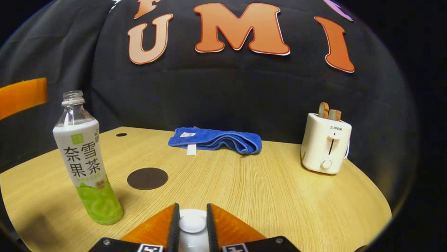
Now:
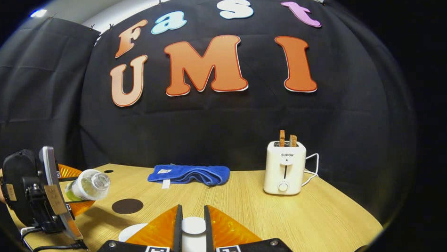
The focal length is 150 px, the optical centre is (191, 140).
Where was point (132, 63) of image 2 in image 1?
[154, 21]
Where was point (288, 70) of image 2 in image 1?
[329, 46]
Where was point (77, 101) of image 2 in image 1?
[88, 63]
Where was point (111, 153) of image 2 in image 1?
[125, 115]
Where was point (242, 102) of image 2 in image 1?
[282, 68]
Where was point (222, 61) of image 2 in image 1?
[261, 24]
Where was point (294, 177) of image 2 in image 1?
[338, 154]
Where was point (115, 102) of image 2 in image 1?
[132, 60]
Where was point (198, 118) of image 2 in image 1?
[232, 78]
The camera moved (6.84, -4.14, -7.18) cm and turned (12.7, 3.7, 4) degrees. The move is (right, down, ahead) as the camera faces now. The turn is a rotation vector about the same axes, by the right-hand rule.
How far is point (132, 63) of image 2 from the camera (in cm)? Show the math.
Match in image 1: (154, 21)
Lens distortion: too large to triangulate
Depth: about 65.3 cm
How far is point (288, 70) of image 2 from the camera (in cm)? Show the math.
Match in image 1: (329, 46)
Lens distortion: too large to triangulate
Depth: about 40.7 cm
